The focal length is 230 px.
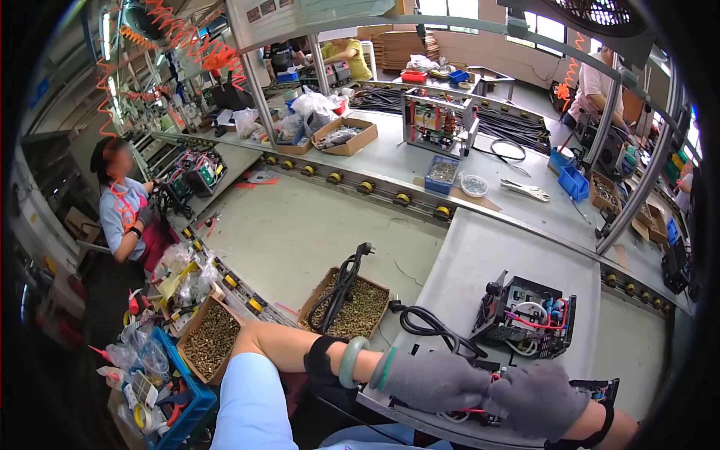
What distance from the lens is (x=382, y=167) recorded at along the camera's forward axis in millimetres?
879

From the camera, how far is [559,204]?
0.599 metres

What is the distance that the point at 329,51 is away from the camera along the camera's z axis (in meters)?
1.699

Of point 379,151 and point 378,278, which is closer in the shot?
point 378,278

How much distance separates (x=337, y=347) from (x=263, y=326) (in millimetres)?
106

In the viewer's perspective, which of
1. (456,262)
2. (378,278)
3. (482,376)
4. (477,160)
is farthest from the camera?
(477,160)

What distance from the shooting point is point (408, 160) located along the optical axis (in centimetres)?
87.6

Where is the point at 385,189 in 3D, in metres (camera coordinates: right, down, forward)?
(0.104, -0.109, 0.832)

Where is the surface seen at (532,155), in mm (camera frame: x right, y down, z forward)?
(798, -290, 791)

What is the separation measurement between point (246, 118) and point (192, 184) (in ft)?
1.940

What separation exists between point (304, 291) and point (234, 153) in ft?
3.339

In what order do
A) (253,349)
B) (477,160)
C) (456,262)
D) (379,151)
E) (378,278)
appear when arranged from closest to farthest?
(253,349) → (456,262) → (378,278) → (477,160) → (379,151)

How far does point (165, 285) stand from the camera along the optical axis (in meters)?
0.562

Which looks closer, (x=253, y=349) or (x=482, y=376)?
(x=482, y=376)

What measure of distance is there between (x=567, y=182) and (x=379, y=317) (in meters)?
0.873

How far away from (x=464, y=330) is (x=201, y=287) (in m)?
0.716

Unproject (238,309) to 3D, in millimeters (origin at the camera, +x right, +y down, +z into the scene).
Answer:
(-336, 257, 555)

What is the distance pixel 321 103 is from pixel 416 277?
2.845 feet

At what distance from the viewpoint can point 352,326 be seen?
547mm

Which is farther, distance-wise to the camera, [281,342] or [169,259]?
[169,259]

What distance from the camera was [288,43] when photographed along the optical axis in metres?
1.972

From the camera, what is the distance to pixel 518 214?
0.612 metres

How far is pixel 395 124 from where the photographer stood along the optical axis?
1.078 meters
